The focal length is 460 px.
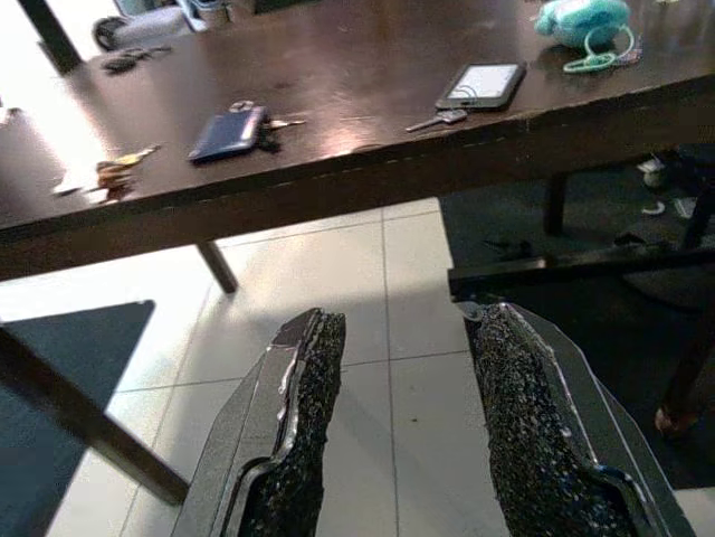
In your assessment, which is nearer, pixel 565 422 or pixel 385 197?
pixel 565 422

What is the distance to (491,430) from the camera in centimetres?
9.6

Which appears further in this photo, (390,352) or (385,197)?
(390,352)

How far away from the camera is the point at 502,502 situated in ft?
0.282

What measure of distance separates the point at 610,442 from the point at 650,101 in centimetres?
41.0

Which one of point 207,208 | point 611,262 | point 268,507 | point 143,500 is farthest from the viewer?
point 611,262

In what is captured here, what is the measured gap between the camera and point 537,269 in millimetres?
1122

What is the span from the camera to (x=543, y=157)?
0.414m

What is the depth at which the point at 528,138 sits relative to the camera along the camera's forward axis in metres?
0.401

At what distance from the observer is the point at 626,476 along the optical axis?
0.205ft

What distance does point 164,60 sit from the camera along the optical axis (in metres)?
0.872

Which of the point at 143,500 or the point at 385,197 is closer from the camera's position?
the point at 385,197

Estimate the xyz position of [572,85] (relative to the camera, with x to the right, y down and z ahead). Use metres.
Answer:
(0.187, -0.167, 0.410)

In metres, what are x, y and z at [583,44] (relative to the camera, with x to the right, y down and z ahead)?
(0.212, -0.221, 0.443)

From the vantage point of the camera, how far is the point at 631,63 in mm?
415

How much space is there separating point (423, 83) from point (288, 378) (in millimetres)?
482

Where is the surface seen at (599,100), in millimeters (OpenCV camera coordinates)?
(195, -143, 380)

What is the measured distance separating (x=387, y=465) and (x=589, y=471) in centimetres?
92.1

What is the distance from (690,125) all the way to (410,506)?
75.1cm

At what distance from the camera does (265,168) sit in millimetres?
430

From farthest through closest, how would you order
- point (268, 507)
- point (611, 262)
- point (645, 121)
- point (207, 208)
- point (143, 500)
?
point (611, 262) → point (143, 500) → point (207, 208) → point (645, 121) → point (268, 507)

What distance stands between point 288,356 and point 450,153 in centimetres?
36.0

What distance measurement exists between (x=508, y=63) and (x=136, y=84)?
64.9 centimetres
